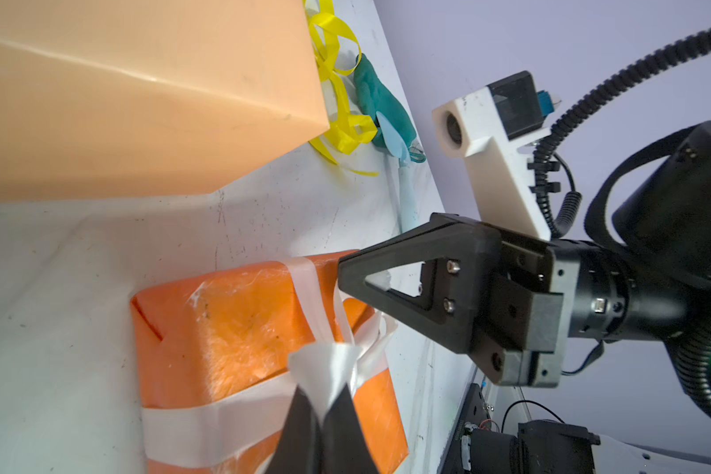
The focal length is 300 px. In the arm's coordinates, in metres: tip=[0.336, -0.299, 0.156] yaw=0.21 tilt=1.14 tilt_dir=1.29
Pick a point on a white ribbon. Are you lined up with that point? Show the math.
White ribbon: pixel (192, 437)
Spot straight below the gripper: (230, 370)
Offset right in the picture ≈ -0.006 m
Offset up in the picture ≈ -0.024 m
Picture right, in the arm's axes = (cos(yaw), sin(yaw)) = (cos(0.21), sin(0.21)) = (0.978, 0.208)
Picture up, in the arm's axes = (-sin(yaw), cos(yaw)) = (-0.208, 0.978)
Move = offset right × picture right + offset up × picture up = -0.006 × (0.978, 0.208) + (-0.024) × (-0.208, 0.978) = (-0.001, -0.025) m
Goal = tip + move = (0.336, -0.299) + (-0.001, -0.025) = (0.335, -0.324) m
Distance to move = √((-0.001)² + (-0.025)²) = 0.025 m
Lined up (within 0.02 m)? 0.025 ≥ 0.02, so no
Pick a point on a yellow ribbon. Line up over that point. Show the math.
Yellow ribbon: pixel (357, 125)
Spot straight below the gripper: (230, 370)
Offset right in the picture ≈ 0.180 m
Offset up in the picture ≈ 0.273 m
Picture right, in the arm's axes = (cos(yaw), sin(yaw)) = (cos(0.21), sin(0.21)) = (0.978, 0.208)
Picture up, in the arm's axes = (-sin(yaw), cos(yaw)) = (-0.208, 0.978)
Move = offset right × picture right + offset up × picture up = 0.180 × (0.978, 0.208) + 0.273 × (-0.208, 0.978) = (0.119, 0.304) m
Goal = tip + move = (0.336, -0.299) + (0.119, 0.304) = (0.455, 0.005) m
Distance to move = √(0.119² + 0.304²) = 0.326 m
Lined up before the move (within 0.02 m)? 0.326 ≥ 0.02, so no
